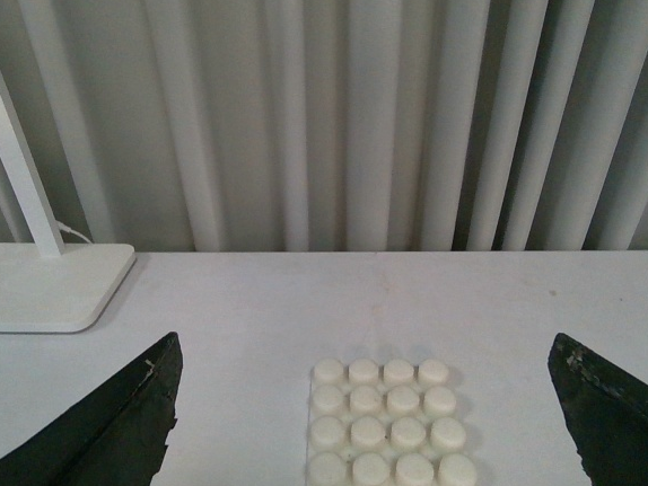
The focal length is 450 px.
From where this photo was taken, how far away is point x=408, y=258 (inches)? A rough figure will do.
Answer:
23
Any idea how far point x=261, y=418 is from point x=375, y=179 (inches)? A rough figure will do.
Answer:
13
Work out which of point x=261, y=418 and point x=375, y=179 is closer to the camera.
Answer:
point x=261, y=418
